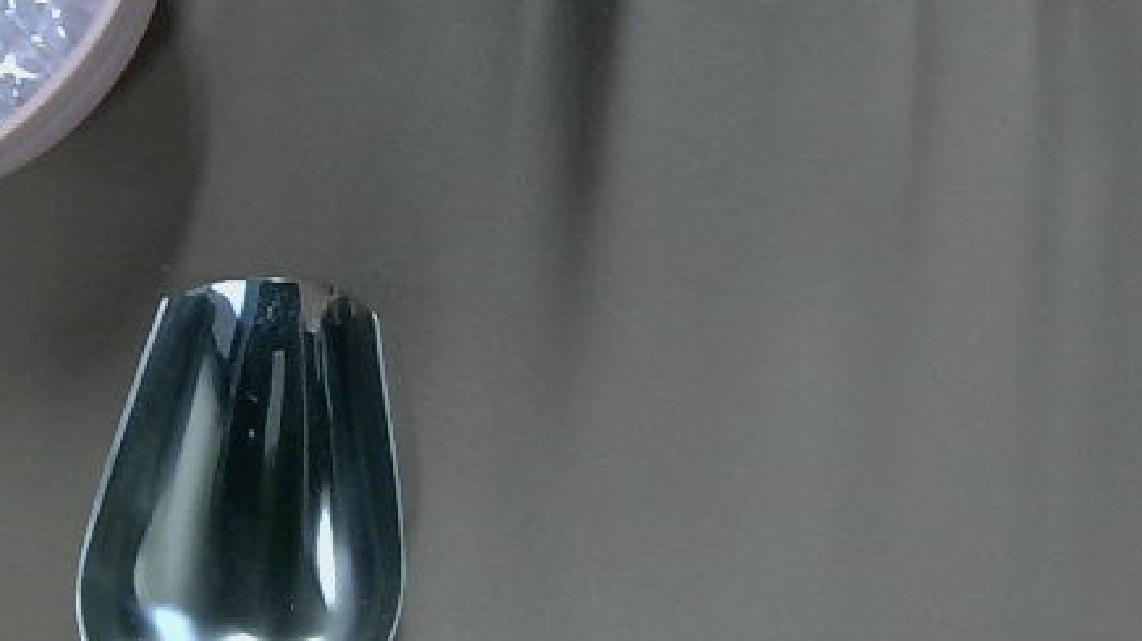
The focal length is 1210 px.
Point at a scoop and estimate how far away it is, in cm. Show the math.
Pixel: (244, 558)
Edge pixels: (82, 635), (391, 635)
Size in pixels = 391 − 82 = 309 px
Real size ≈ 9.1 cm
Depth = focal length × real size ÷ size in pixels = 1210 × 9.1 ÷ 309 = 35.6 cm
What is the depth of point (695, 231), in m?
0.405
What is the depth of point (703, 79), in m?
0.409
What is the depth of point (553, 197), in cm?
40.7
